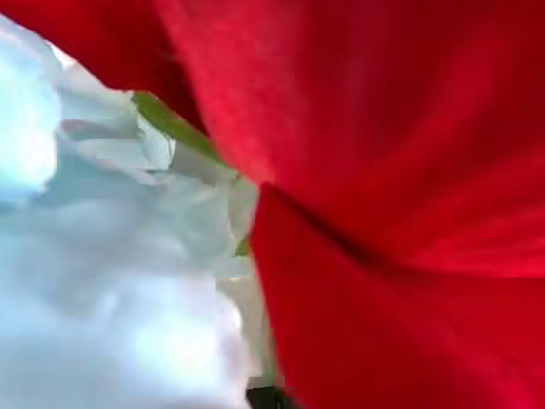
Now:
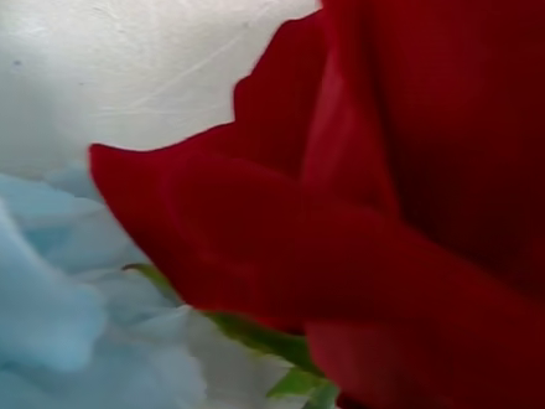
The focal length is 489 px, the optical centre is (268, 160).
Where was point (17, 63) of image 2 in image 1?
out of view
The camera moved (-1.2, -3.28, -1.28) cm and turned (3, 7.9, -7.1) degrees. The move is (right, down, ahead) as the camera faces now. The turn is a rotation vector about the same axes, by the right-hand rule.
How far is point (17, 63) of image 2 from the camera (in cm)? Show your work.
In image 1: out of view, so can't triangulate
Depth ≈ 9.0 cm
